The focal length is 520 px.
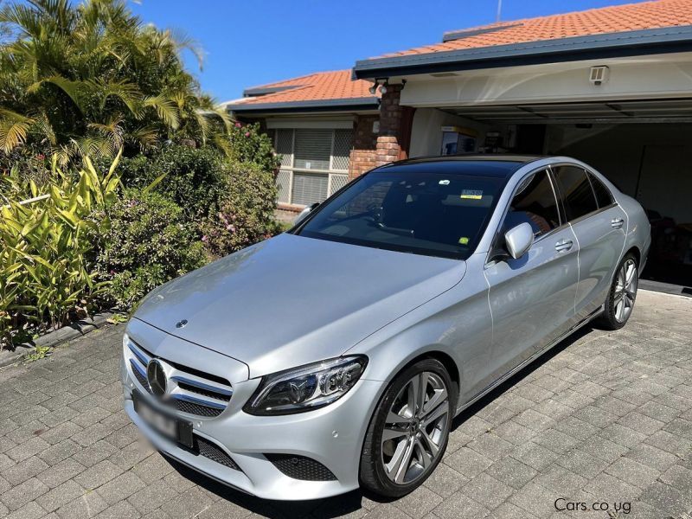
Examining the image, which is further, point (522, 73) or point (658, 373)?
point (522, 73)

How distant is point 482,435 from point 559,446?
1.43ft

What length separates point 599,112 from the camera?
27.0 feet

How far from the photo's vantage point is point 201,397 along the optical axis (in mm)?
2322

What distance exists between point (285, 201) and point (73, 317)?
831cm

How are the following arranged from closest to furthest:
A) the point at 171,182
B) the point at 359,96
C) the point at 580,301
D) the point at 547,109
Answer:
the point at 580,301 → the point at 171,182 → the point at 547,109 → the point at 359,96

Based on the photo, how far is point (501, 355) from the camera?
10.0 ft

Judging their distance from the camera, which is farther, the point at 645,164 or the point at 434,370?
the point at 645,164

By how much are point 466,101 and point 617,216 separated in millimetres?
3593

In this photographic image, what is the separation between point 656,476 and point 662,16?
6.12 m

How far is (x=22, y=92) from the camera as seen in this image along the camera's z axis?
743 centimetres

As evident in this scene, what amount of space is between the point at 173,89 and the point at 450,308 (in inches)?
283

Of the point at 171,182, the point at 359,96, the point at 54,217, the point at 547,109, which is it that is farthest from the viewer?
the point at 359,96

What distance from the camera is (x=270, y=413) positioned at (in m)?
2.18

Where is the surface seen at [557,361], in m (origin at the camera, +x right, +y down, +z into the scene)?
(1.69, 0.81, 4.17)

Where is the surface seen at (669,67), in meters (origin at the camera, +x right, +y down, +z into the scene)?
(3.58, -2.12, 5.78)

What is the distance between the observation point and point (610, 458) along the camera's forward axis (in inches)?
115

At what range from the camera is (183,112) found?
8.14 m

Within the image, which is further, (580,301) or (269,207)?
(269,207)

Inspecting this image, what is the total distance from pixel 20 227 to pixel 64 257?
430mm

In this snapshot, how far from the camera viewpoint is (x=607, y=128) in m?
11.8

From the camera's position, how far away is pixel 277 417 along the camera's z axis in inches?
85.4

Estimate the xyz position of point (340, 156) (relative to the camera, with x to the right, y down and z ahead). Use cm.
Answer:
(-13, -229, 1165)
